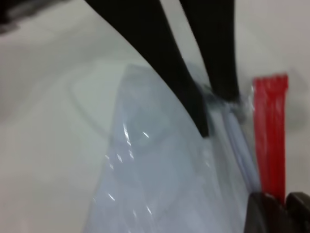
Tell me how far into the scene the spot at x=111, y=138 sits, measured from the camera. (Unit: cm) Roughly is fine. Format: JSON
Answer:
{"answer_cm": 32}
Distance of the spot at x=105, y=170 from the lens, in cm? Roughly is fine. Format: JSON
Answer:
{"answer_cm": 30}
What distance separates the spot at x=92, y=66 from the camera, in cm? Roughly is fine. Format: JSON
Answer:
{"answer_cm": 36}
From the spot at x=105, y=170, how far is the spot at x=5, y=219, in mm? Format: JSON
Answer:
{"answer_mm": 109}
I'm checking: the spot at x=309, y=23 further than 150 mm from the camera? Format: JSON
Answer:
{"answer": true}
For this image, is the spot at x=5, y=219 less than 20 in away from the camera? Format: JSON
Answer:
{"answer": true}
